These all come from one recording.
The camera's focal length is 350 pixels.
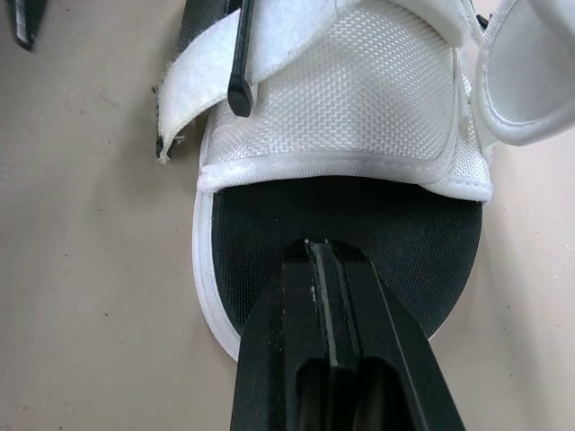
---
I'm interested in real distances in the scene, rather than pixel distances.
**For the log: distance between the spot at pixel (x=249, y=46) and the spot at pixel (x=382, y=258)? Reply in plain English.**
The distance of the spot at pixel (x=249, y=46) from the spot at pixel (x=382, y=258) is about 7.0 centimetres.

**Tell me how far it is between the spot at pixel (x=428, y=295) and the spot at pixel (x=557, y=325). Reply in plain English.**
The segment joining the spot at pixel (x=428, y=295) and the spot at pixel (x=557, y=325) has a length of 8.7 centimetres.

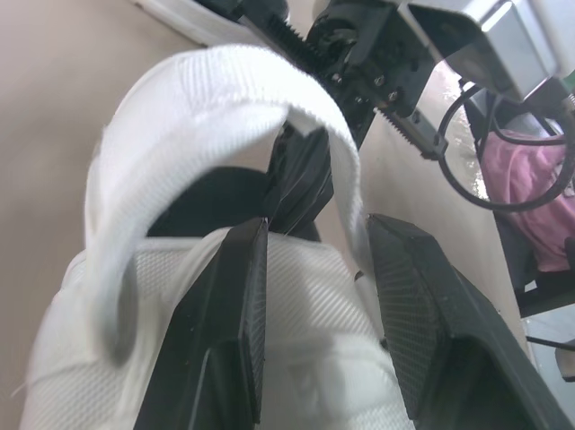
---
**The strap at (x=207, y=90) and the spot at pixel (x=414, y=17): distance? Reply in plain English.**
The estimated distance from the spot at pixel (x=414, y=17) to the strap at (x=207, y=90) is 9.3 centimetres.

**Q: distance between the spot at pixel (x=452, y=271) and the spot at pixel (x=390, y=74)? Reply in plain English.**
The segment joining the spot at pixel (x=452, y=271) and the spot at pixel (x=390, y=74) has a length of 9.3 centimetres.

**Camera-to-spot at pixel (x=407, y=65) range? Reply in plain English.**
The depth of the spot at pixel (x=407, y=65) is 13.5 centimetres.

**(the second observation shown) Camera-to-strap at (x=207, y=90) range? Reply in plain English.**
Looking through the camera, the strap at (x=207, y=90) is about 6.4 centimetres away.

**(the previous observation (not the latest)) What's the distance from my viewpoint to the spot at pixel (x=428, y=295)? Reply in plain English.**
The spot at pixel (x=428, y=295) is at a depth of 10.7 centimetres.

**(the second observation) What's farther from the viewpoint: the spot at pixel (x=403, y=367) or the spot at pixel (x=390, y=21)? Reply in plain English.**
Of the spot at pixel (x=403, y=367) and the spot at pixel (x=390, y=21), the one with the larger depth is the spot at pixel (x=390, y=21).

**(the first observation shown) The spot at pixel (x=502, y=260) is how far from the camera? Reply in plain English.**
The spot at pixel (x=502, y=260) appears at a camera distance of 14.8 centimetres.

